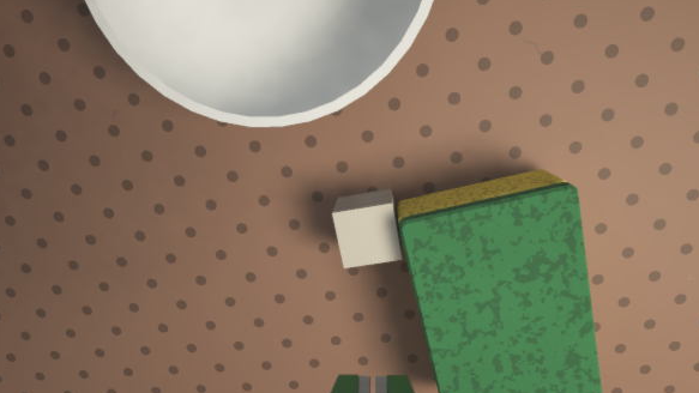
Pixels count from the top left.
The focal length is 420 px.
[INFO] the cube located at x=367, y=229 vs the spot at x=389, y=290 farther: The spot at x=389, y=290.
[INFO] farther item, the spot at x=59, y=103 vs the spot at x=570, y=324: The spot at x=59, y=103.
[INFO] lens-to-sponge located at x=505, y=297 distance: 14.3 cm.
[INFO] sensor-to-spot at x=500, y=101 distance: 15.4 cm.
[INFO] depth at the spot at x=425, y=85: 15.5 cm.
[INFO] depth to the spot at x=511, y=342: 14.8 cm.
[INFO] the spot at x=20, y=103 camera range: 16.9 cm.
[INFO] Distance (the cube located at x=367, y=229, the sponge located at x=505, y=297): 5.3 cm.
